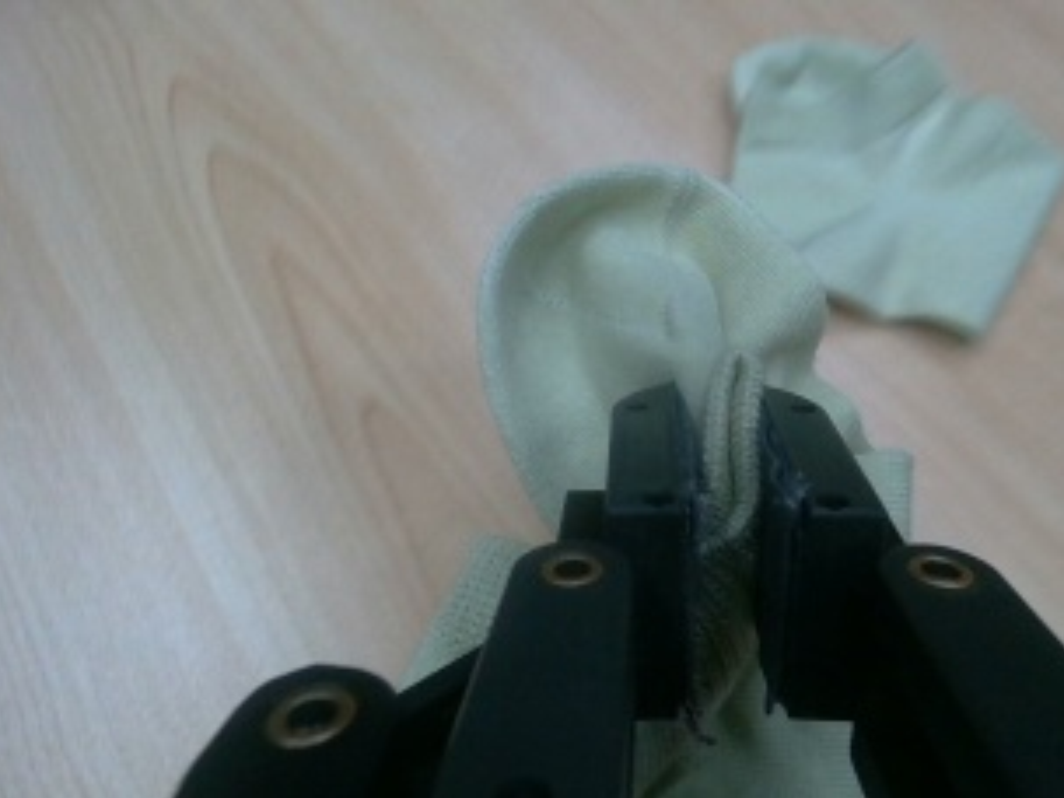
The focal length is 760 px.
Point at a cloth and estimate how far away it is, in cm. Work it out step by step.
Location: (901, 176)
Edges: (734, 74), (1019, 265)
Size in pixels = √((1019 - 734)² + (265 - 74)²) = 343 px
Actual size ≈ 10.0 cm
Depth = focal length · actual size / size in pixels = 760 · 10.0 / 343 = 22.2 cm
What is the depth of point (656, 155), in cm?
22.4
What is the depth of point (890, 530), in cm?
7.7
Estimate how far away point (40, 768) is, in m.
0.141
